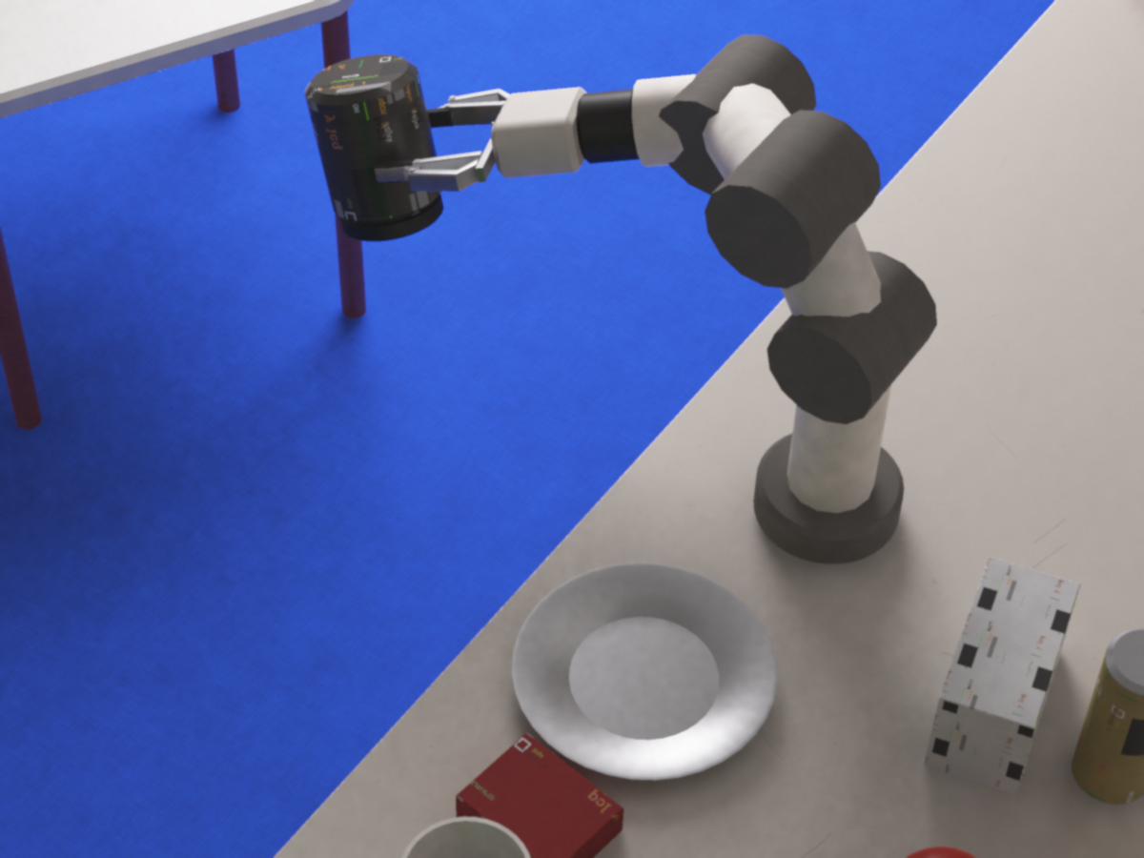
pixel (527, 3)/the plate at pixel (644, 671) farther from lens: pixel (527, 3)
true distance the box at pixel (1001, 675) to the jar at pixel (367, 133): 2 feet
depth at pixel (529, 725): 6 feet
depth of the box at pixel (1001, 675): 5 feet
the jar at pixel (367, 133) depth estimate: 6 feet
